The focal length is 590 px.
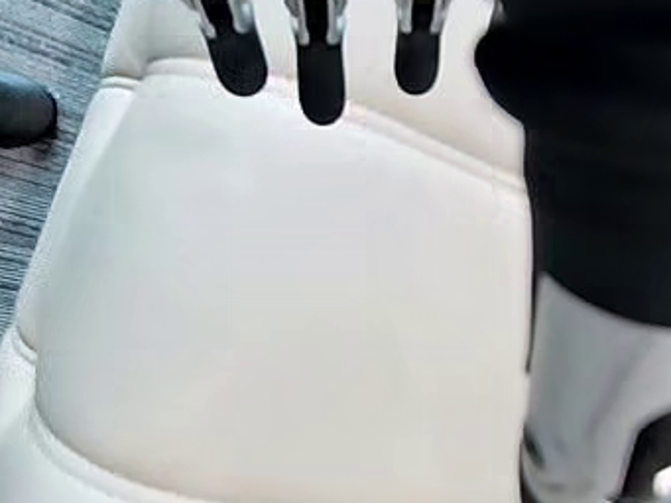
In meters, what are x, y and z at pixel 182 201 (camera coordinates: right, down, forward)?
(-0.066, -0.022, 0.268)

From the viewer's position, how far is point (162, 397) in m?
0.258

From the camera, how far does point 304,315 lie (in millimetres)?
253

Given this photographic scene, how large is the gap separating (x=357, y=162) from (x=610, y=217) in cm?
19.2

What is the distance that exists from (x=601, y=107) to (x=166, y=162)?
0.783 ft

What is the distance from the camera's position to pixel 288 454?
0.253 metres

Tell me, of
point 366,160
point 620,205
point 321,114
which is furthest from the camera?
point 366,160

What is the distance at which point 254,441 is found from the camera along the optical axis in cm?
25.2

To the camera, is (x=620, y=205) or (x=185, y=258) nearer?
(x=620, y=205)

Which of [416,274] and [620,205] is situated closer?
[620,205]

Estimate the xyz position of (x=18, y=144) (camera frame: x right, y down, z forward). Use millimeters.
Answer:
(-278, -96, 554)

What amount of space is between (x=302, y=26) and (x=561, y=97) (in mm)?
106

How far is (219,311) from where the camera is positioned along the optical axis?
255 mm

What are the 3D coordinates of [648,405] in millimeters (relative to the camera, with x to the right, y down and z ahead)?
(40, 19, 75)

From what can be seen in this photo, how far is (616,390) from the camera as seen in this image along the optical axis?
75mm

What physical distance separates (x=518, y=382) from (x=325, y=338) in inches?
4.35

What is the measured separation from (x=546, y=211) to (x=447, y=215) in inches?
7.74

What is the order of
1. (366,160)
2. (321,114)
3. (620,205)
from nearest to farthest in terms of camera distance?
(620,205), (321,114), (366,160)

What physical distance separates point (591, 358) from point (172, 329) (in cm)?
21.1

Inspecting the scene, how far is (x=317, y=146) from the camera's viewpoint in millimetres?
254

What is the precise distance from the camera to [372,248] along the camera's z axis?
0.257 metres

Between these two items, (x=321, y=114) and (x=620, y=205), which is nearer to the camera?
(x=620, y=205)

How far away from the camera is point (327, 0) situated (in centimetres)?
14.8
